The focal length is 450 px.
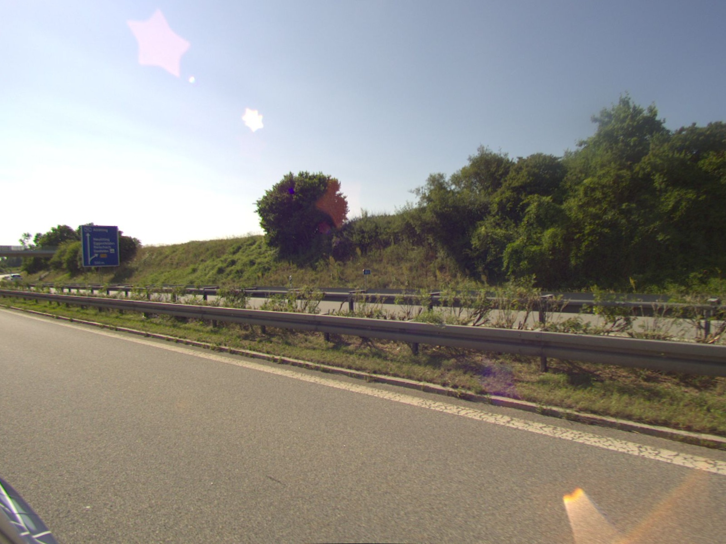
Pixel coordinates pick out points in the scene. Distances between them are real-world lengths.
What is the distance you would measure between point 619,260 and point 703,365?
17936 mm

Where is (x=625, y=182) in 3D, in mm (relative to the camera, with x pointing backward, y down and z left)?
(-20856, -3991, -12135)

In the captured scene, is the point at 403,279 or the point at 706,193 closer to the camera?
the point at 706,193

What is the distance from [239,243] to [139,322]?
1452 inches

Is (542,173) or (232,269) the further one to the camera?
(232,269)

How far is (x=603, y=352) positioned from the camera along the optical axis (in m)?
5.00

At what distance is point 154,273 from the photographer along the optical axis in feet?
186

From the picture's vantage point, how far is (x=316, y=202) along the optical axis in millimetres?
38991

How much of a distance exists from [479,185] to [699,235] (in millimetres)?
12261

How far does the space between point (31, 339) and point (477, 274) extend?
65.9 feet

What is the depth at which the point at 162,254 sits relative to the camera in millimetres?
62755

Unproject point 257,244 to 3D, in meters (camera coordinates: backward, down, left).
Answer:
(-46.97, -2.83, 10.91)

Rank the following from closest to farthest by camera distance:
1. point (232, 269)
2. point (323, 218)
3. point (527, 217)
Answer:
point (527, 217) → point (323, 218) → point (232, 269)

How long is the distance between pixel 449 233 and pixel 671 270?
436 inches

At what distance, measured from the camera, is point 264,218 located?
132 feet

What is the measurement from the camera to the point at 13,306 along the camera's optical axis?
23.9m

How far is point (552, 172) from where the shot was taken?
23418 mm

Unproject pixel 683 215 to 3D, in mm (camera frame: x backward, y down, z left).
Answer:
(-21467, -2619, -15191)

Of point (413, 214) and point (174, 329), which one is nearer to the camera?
point (174, 329)

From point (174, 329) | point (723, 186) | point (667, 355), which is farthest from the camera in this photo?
point (723, 186)

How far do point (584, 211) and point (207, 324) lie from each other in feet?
58.4

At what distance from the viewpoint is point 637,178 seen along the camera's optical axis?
2138cm

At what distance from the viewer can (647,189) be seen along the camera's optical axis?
2086 cm
